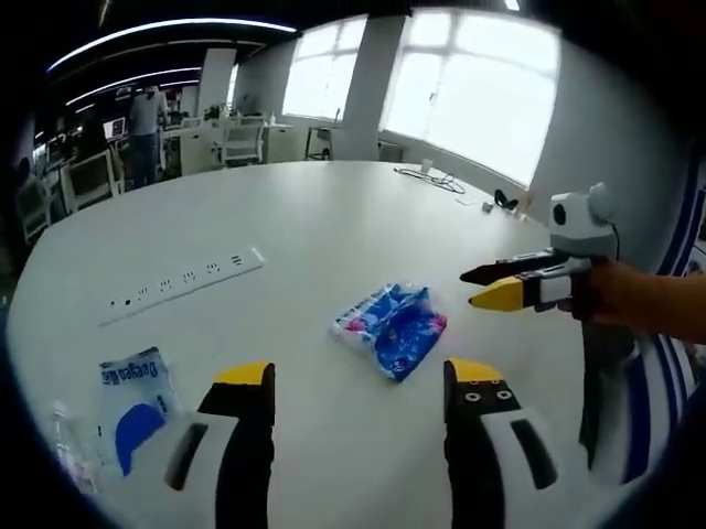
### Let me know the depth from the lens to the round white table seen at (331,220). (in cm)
51.2

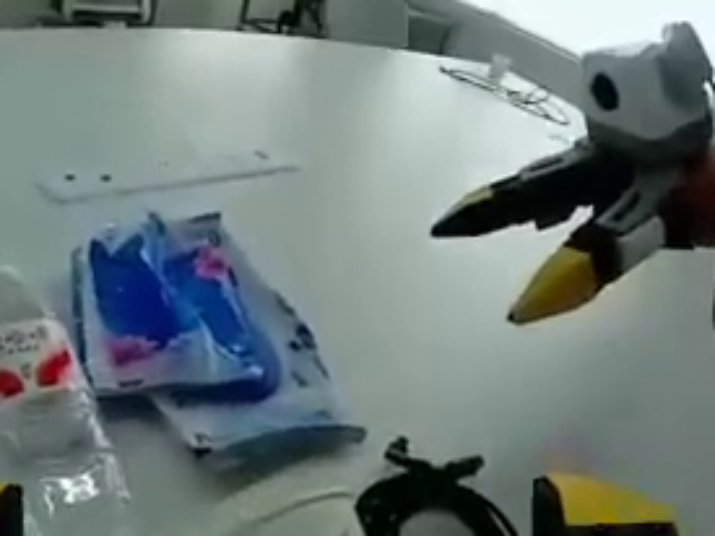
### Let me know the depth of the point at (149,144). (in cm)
55.5

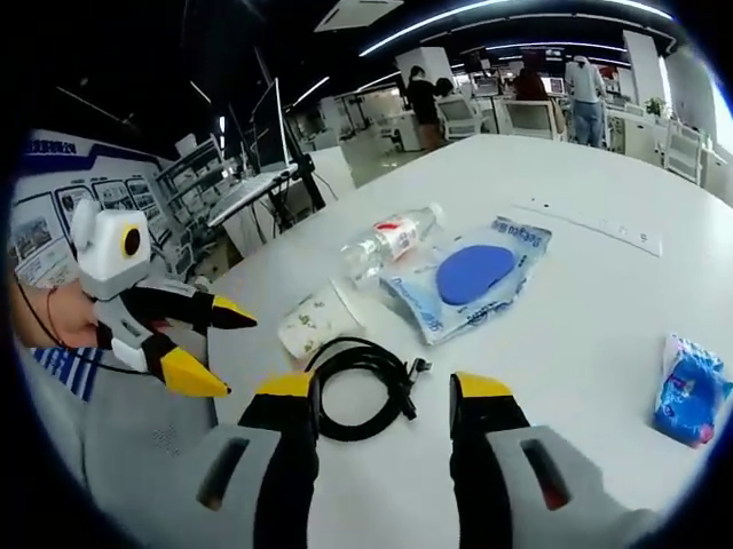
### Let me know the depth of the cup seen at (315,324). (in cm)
23.0

